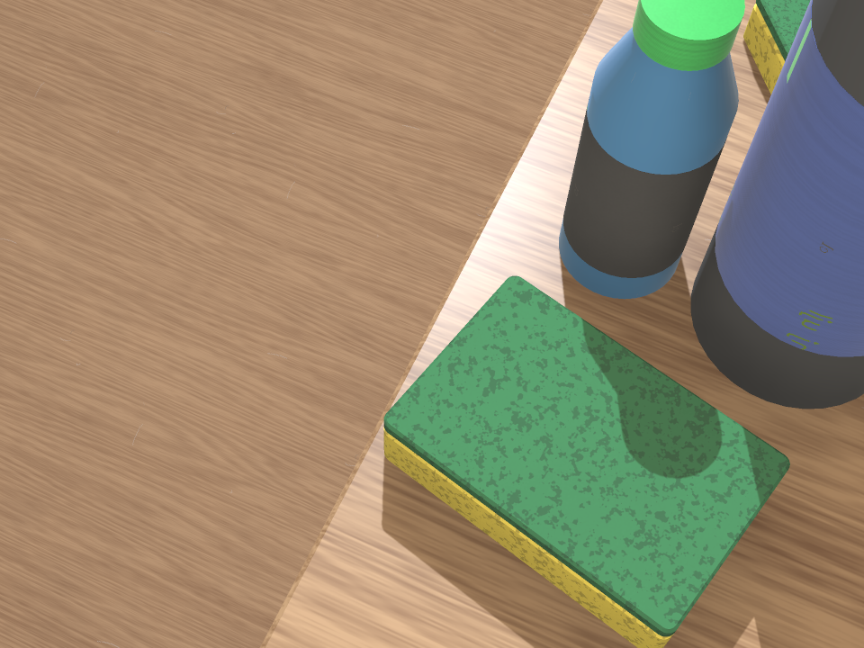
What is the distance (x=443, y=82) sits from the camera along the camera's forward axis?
1684 millimetres

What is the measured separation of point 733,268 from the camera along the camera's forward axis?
0.404 meters

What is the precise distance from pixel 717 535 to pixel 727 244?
0.310ft

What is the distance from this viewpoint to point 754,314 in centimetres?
40.5

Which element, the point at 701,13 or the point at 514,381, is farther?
the point at 514,381

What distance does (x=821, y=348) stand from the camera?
0.399 meters

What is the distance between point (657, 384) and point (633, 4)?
7.79 inches

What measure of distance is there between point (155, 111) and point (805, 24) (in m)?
1.410

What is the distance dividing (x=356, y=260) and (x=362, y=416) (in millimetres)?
213

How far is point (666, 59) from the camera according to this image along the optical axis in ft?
1.169

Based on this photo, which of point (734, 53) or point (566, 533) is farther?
point (734, 53)

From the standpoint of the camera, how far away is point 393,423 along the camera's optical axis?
397 millimetres

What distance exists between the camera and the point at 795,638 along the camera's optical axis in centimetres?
39.7

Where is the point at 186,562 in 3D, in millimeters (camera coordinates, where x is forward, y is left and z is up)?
(1347, 267, -260)

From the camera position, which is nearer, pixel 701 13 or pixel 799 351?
pixel 701 13

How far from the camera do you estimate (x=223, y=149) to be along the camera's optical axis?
5.309 ft

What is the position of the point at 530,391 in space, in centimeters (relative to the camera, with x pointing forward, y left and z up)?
(40.4, -3.2, -2.2)
